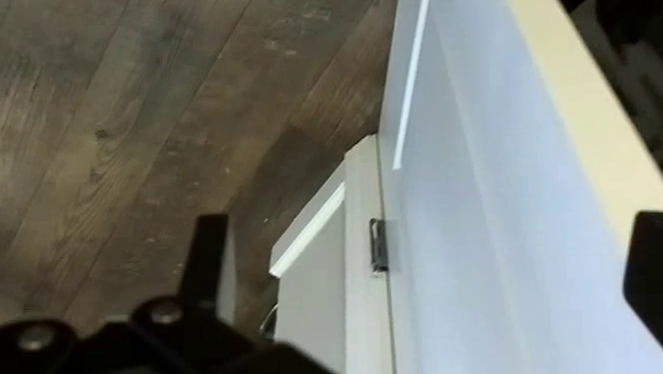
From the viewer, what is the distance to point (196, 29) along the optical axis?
1.099 metres

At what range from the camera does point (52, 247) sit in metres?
1.353

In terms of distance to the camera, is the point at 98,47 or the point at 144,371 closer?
the point at 144,371

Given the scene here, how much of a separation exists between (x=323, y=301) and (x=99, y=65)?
506mm

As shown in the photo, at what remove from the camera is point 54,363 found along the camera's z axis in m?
0.100

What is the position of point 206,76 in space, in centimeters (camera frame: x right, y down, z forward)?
(-19.8, -17.4, 114.4)

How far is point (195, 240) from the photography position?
139 millimetres

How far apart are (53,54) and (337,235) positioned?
0.524 metres

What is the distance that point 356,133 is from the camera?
120.4 cm

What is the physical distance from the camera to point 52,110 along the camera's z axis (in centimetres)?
118.0

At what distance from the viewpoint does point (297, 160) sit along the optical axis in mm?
1236

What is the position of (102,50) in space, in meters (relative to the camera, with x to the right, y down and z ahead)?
(-0.356, -0.212, 1.118)

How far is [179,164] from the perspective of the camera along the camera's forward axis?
4.078 feet

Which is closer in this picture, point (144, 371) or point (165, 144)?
point (144, 371)

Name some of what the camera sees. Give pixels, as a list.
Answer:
- white panelled door (484, 213)

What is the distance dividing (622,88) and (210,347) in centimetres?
88.3

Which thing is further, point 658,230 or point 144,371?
point 658,230

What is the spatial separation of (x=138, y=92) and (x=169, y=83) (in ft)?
0.179
